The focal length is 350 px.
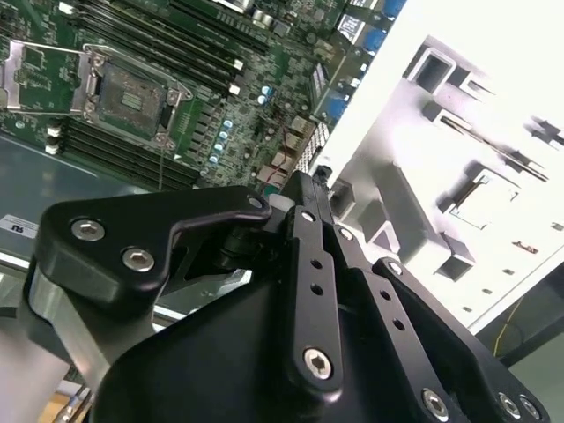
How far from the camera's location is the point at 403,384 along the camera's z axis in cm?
6.8

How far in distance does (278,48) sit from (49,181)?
251 mm

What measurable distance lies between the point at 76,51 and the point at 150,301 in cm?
30.2

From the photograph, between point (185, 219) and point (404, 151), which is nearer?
point (185, 219)

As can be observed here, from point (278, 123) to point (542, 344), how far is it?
6.654 ft

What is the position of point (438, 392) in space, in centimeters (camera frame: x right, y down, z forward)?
(3.1, 3.7, 6.9)

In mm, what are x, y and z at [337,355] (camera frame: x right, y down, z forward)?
(11, 29, 68)

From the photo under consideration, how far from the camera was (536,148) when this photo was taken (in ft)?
1.17

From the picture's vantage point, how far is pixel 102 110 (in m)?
0.34

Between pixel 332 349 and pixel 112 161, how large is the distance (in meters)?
0.36

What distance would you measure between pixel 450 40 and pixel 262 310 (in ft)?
1.07

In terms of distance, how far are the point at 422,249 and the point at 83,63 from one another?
326 mm

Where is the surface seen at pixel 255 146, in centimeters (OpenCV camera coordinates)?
(-2.6, -6.3, 35.5)

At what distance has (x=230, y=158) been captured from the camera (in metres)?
0.36

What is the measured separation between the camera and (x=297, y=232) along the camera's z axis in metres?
0.11

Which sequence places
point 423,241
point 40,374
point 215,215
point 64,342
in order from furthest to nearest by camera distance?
1. point 40,374
2. point 423,241
3. point 215,215
4. point 64,342

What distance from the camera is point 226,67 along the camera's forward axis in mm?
313

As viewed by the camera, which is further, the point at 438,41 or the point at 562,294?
the point at 562,294

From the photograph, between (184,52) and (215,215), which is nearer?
(215,215)

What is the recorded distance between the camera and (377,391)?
0.07 meters

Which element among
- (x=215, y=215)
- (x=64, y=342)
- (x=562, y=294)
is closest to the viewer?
(x=64, y=342)

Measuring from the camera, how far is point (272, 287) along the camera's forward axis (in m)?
0.09

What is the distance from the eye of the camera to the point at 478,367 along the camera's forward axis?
0.09 metres
